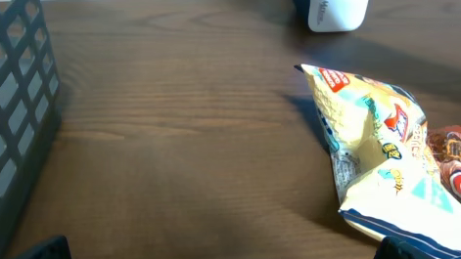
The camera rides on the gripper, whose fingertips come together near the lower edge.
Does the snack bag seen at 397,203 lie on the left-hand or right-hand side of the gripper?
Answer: right
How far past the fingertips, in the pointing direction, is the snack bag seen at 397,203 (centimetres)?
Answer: 7.7
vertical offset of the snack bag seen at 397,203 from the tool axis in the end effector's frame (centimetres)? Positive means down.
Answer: 4.0
